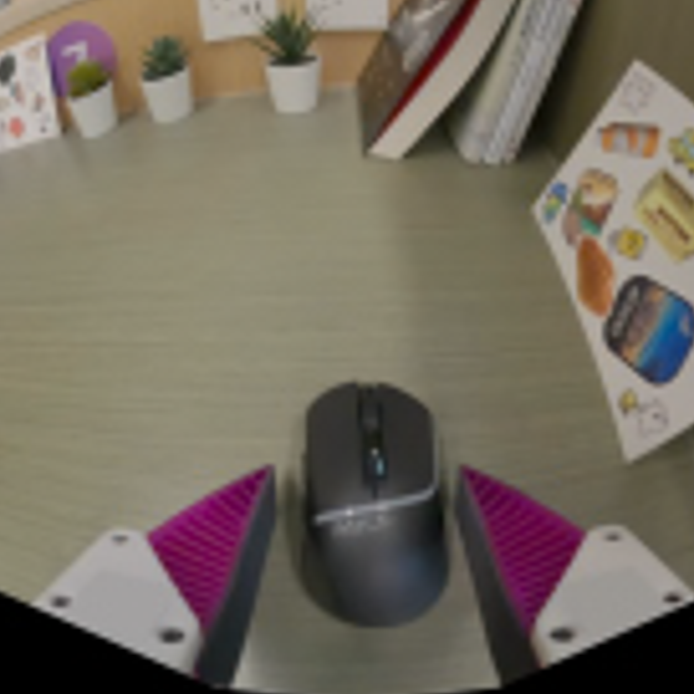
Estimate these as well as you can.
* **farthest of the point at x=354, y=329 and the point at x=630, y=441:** the point at x=354, y=329
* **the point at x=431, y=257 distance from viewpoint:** 0.285 m
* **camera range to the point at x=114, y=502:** 0.194 m
